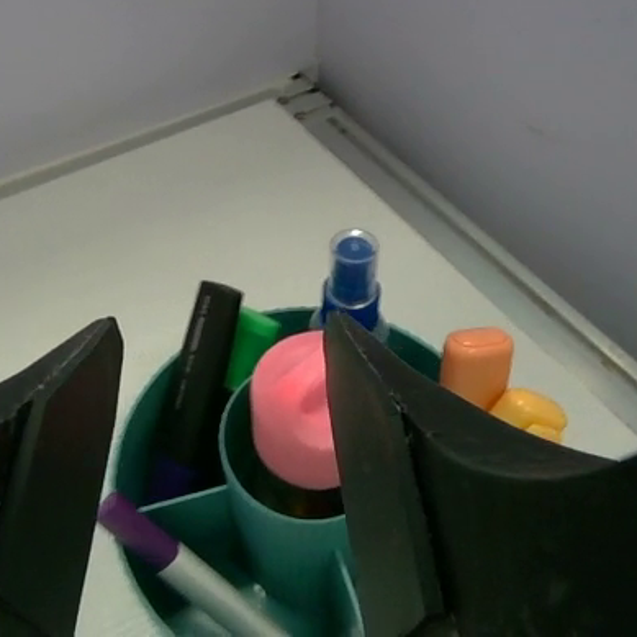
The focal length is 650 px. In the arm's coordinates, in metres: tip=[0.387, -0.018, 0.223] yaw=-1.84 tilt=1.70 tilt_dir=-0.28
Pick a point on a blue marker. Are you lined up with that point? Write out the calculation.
Blue marker: pixel (351, 292)
Where the gripper would land if lowered straight down: (258, 511)
Offset right in the image ≈ 0.038 m
Offset up in the image ≈ 0.066 m
Image right, in the arm's axes = (cos(yaw), sin(yaw)) = (cos(-1.84), sin(-1.84)) = (-0.266, -0.964)
Image up, in the arm's axes = (-sin(yaw), cos(yaw)) = (0.964, -0.266)
Move = offset right × image right + offset up × image up = 0.038 × (-0.266, -0.964) + 0.066 × (0.964, -0.266) = (0.054, -0.054) m
New position = tip + move = (0.387, -0.018) + (0.054, -0.054) = (0.441, -0.072) m
Length of the move = √(0.054² + (-0.054)²) = 0.076 m
Lined up (within 0.02 m)? 0.076 ≥ 0.02, so no
